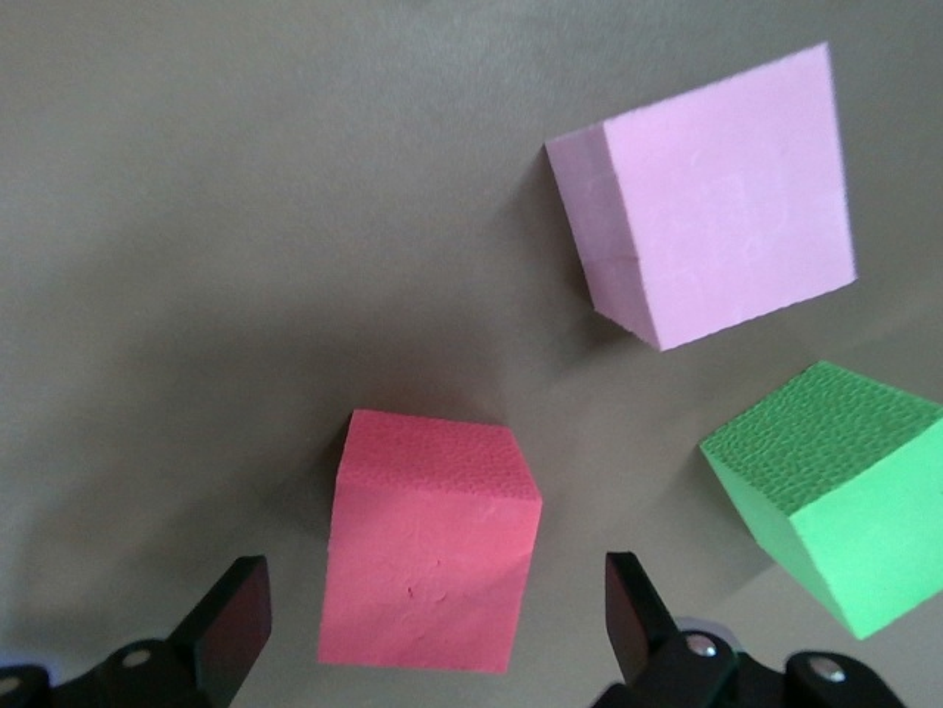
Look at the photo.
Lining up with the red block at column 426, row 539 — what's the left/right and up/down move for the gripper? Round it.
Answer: Left 0 centimetres; up 1 centimetre
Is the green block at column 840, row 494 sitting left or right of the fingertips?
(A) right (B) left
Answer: (A)
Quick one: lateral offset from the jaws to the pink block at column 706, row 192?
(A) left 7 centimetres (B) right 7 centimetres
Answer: (B)
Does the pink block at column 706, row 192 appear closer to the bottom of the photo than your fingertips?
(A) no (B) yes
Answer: (A)
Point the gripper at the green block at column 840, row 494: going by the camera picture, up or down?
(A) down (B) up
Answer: (B)
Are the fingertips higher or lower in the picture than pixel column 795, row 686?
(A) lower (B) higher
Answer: (B)
